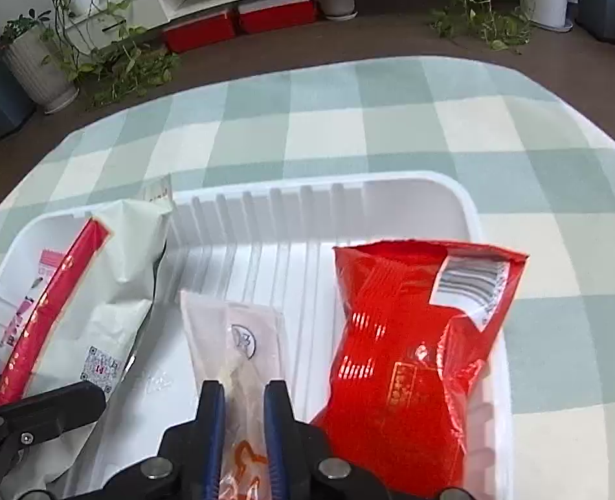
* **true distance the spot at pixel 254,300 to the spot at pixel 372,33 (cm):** 159.4
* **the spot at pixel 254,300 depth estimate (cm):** 19.0
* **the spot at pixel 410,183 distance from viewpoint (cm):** 18.4
